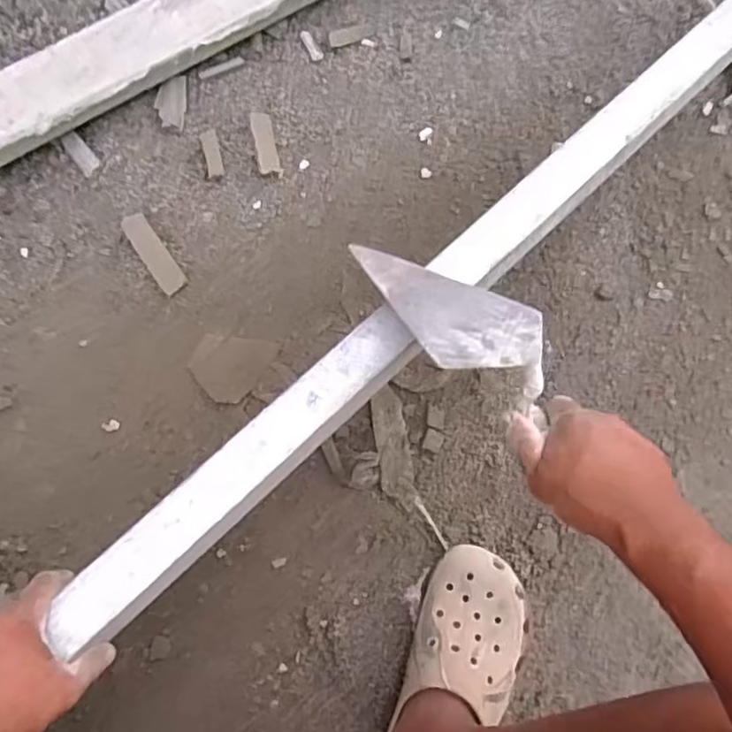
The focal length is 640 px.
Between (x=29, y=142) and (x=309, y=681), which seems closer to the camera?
(x=309, y=681)

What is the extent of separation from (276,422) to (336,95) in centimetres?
53.4

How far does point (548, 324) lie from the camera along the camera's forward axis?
2.596ft

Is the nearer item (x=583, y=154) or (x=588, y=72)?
(x=583, y=154)

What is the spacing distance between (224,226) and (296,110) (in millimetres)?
188

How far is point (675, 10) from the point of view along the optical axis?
93.1 cm

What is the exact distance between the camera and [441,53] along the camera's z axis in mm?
880

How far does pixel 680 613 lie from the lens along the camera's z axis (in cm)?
35.1

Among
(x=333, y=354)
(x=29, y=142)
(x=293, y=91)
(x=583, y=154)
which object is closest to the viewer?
(x=333, y=354)

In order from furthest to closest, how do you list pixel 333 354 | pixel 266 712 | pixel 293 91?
pixel 293 91 → pixel 266 712 → pixel 333 354

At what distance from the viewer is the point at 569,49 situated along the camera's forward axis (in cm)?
90.7

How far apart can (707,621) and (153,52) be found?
0.79 metres

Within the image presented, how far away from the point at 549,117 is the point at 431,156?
0.598 feet

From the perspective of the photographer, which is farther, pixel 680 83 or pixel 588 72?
pixel 588 72

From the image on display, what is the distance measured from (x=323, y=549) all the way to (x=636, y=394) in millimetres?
415

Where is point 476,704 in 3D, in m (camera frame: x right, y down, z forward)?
(0.108, 0.331, 0.621)

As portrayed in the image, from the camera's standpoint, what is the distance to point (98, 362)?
74.2cm

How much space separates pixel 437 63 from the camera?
34.47 inches

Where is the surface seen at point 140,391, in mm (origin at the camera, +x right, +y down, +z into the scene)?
(-262, 29, 737)

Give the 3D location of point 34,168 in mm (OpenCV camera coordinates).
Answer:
(-416, -248, 798)

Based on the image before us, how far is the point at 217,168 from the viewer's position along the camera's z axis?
811 mm

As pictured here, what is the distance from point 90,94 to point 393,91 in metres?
0.38

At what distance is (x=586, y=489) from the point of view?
0.41m
